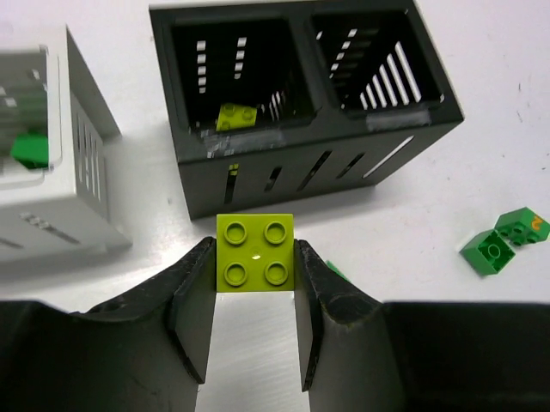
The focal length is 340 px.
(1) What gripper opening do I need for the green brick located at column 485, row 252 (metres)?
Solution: 0.039 metres.
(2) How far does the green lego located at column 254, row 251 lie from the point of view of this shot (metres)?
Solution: 0.137 metres.
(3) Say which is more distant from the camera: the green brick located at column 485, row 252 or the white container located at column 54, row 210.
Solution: The green brick.
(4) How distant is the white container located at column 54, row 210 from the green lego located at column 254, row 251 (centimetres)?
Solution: 12.0 centimetres.
